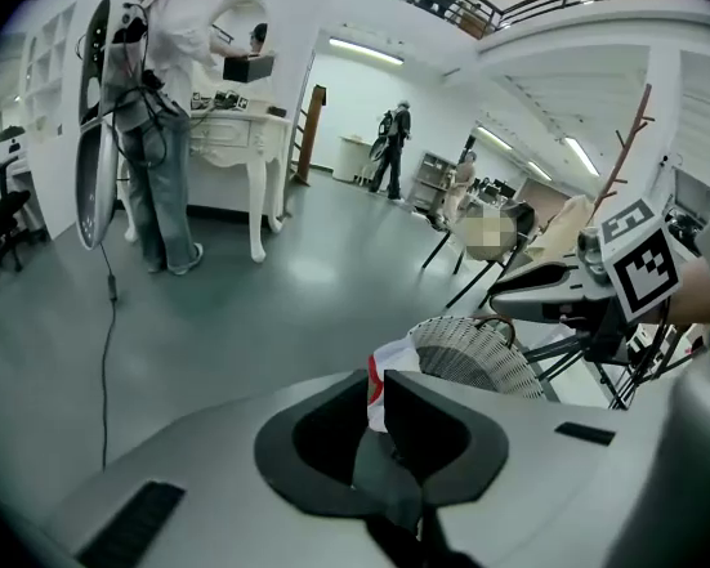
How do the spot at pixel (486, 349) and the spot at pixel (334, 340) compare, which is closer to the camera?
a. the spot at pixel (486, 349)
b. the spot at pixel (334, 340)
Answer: a. the spot at pixel (486, 349)
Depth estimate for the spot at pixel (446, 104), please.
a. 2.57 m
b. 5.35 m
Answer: a. 2.57 m
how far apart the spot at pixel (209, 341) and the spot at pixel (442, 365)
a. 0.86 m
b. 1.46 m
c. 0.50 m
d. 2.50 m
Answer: a. 0.86 m
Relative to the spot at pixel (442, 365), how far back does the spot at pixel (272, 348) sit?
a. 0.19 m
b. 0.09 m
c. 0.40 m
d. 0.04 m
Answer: b. 0.09 m
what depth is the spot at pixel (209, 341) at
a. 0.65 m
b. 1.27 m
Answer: a. 0.65 m
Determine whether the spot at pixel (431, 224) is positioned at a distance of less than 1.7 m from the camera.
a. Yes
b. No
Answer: b. No
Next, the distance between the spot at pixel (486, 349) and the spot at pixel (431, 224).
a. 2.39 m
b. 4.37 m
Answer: a. 2.39 m
